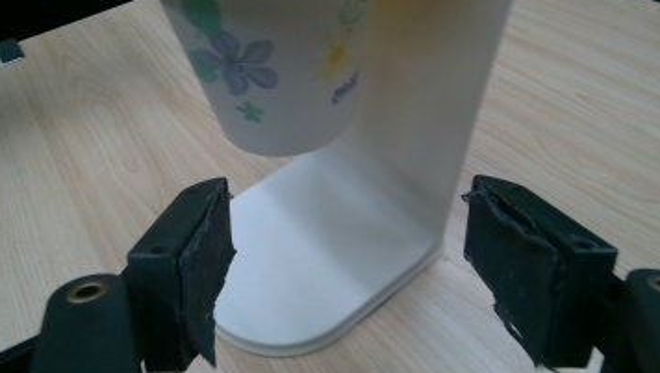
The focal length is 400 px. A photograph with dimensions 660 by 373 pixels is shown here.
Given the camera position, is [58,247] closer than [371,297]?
No

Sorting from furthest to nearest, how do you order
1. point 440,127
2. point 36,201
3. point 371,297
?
point 36,201
point 371,297
point 440,127

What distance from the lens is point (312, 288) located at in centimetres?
20.1

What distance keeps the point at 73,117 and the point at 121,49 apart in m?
0.101

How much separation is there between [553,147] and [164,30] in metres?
0.367

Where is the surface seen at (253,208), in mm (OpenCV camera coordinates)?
(-45, 13, 234)

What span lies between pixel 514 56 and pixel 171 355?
1.164 ft

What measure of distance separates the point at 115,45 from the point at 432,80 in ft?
1.180

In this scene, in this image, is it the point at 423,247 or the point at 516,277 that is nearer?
the point at 516,277

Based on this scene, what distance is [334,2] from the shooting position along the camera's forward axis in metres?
0.098

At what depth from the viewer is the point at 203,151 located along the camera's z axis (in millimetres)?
284

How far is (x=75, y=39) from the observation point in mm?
395

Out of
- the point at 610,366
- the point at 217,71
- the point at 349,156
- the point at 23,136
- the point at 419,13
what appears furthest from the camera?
the point at 23,136

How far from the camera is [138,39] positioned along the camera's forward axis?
389mm

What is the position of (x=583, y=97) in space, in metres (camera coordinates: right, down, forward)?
(0.188, -0.066, 0.303)

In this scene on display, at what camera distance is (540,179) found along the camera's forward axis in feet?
0.836

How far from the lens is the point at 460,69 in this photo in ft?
0.440

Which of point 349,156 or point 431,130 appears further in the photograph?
point 349,156

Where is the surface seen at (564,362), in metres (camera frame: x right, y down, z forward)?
(0.042, 0.031, 0.074)

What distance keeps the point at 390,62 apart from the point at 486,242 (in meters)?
0.090

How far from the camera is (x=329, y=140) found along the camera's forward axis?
5.45 inches

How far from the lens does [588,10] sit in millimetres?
382

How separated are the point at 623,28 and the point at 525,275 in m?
0.391
